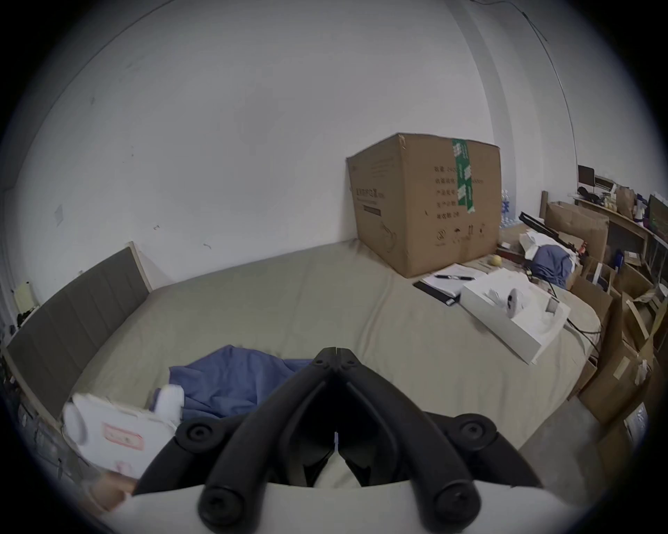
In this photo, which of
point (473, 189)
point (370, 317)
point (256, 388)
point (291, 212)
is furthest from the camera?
point (291, 212)

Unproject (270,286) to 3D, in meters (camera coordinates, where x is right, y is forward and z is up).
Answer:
(-0.259, 0.776, -0.078)

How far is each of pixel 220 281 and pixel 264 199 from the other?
50.4cm

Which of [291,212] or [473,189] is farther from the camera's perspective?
[291,212]

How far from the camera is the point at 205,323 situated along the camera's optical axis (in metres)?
0.583

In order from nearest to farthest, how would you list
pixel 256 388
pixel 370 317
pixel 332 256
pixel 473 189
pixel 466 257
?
pixel 256 388 → pixel 370 317 → pixel 473 189 → pixel 466 257 → pixel 332 256

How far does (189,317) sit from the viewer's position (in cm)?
62.2

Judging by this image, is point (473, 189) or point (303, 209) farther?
point (303, 209)

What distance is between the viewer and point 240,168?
92.8cm

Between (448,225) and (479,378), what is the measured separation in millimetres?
523

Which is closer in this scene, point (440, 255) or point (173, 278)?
point (440, 255)

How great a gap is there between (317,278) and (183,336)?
0.548 m

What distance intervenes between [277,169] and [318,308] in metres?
0.811

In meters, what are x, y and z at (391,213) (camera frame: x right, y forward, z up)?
(0.211, 0.682, 0.195)

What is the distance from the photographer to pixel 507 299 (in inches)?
13.50

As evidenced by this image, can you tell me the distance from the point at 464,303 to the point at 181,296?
47.16 inches

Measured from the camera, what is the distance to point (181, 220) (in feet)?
3.073

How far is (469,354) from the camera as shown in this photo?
33.3 cm

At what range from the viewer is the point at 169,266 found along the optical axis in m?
1.005

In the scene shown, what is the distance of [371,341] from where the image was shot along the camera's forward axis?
0.433m

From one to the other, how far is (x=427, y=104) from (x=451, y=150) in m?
0.871

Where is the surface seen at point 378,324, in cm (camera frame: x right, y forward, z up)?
(11.4, 48.4, -14.5)

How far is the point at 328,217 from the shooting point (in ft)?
3.746
